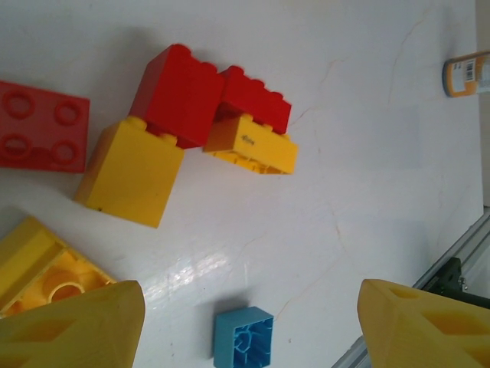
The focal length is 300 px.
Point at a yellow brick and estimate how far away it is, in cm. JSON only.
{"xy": [43, 271], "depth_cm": 11.5}
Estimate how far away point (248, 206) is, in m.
0.207
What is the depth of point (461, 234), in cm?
47.6
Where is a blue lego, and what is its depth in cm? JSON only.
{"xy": [242, 330], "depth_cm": 18.7}
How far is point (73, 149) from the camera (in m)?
0.123
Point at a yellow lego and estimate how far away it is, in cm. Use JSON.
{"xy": [130, 176], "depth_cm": 12.6}
